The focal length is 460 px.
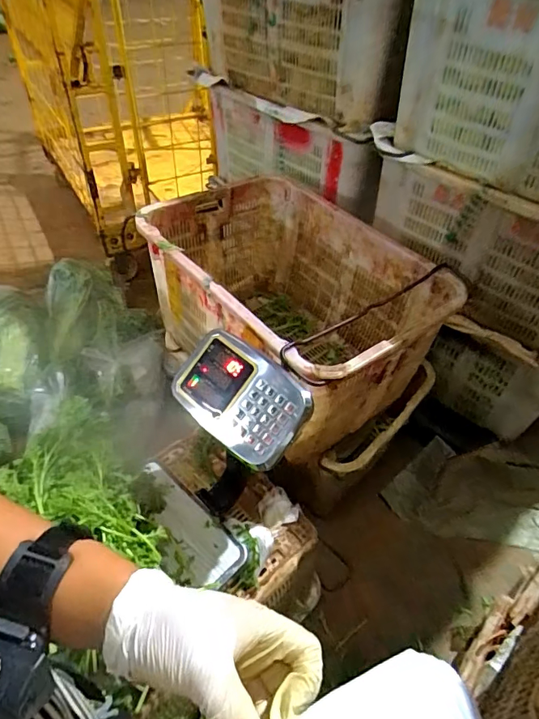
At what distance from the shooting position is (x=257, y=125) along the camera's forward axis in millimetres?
1345

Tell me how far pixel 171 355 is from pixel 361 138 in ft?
2.801

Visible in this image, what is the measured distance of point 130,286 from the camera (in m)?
2.019

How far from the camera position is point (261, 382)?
2.428ft

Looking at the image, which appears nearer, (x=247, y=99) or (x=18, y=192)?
(x=247, y=99)

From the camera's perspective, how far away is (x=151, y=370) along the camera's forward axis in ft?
4.862

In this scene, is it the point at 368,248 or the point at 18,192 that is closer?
the point at 368,248

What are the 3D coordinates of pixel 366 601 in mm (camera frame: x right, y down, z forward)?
(251, 626, 1199)

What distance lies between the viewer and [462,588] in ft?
4.035

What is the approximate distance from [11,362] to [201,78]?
1065mm

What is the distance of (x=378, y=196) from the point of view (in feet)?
3.996

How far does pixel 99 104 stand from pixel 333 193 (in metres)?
1.825

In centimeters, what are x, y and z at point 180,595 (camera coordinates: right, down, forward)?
(-5.5, 14.7, 28.8)

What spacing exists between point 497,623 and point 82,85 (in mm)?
1759

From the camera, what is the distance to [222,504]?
985 millimetres

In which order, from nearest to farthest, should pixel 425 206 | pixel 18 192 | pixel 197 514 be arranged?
pixel 197 514 < pixel 425 206 < pixel 18 192

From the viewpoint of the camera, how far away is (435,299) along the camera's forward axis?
105.6cm

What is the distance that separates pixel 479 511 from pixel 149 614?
4.266 feet

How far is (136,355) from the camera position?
1445 mm

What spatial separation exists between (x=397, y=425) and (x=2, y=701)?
1015 millimetres

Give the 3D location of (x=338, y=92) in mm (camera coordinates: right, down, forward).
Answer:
(172, -665, 1153)

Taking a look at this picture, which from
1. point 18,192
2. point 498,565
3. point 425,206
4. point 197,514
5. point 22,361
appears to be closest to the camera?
point 197,514

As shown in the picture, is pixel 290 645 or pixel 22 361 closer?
pixel 290 645
